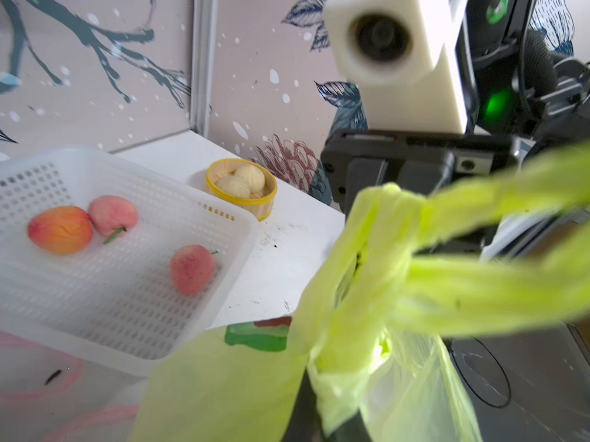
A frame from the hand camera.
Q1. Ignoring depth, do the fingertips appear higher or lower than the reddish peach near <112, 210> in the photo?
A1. The fingertips are lower in the photo.

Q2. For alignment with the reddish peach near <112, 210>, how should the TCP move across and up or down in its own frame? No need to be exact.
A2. Move 33cm left and 8cm down.

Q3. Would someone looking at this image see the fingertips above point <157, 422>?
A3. Yes.

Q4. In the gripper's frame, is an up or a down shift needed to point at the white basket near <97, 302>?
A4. Move down.

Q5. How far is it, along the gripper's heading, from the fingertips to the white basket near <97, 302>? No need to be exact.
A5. 20cm from the fingertips.

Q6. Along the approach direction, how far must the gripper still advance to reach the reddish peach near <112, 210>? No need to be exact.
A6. Estimated 29cm.

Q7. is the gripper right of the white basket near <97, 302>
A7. Yes

